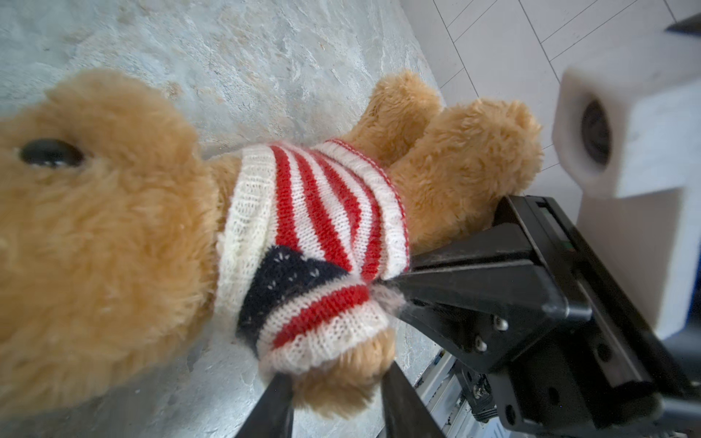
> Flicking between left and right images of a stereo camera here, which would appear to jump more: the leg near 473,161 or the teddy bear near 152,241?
The teddy bear.
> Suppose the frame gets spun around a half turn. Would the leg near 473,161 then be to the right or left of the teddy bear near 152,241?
Left.
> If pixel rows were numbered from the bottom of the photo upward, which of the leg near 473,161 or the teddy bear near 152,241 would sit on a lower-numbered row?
The teddy bear.
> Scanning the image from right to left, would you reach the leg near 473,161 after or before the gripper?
Before.
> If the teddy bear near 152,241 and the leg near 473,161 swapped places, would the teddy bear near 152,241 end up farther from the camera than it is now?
Yes.
